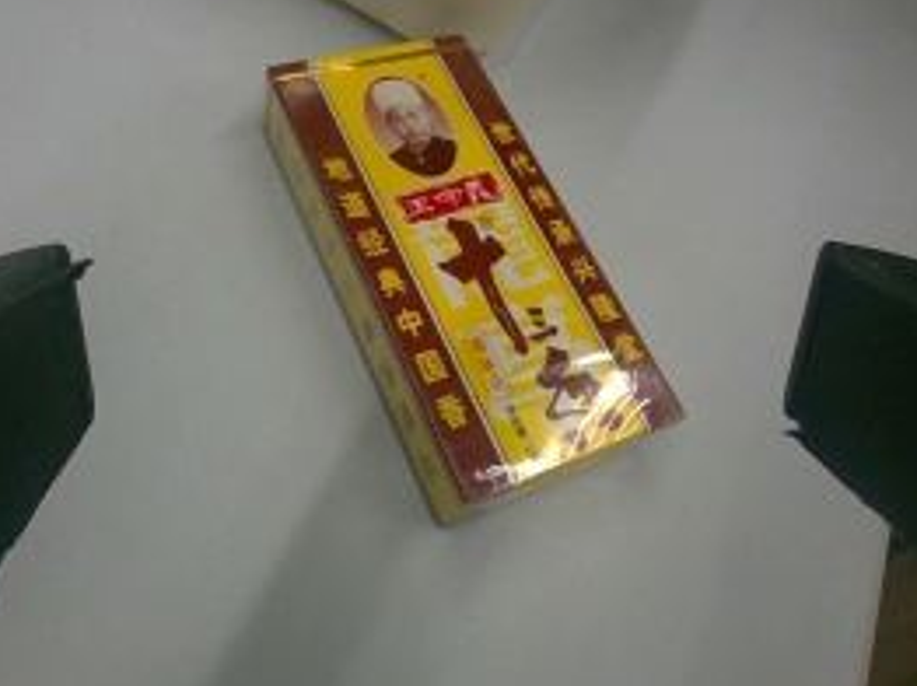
Q: For a two-finger grasp, how wide is the box at (519, 379) in cm? Digits only.
A: 6.1
Q: Please tell me the depth of the box at (519, 379) as seen from the camera. Use cm. Digits only.
A: 16.7
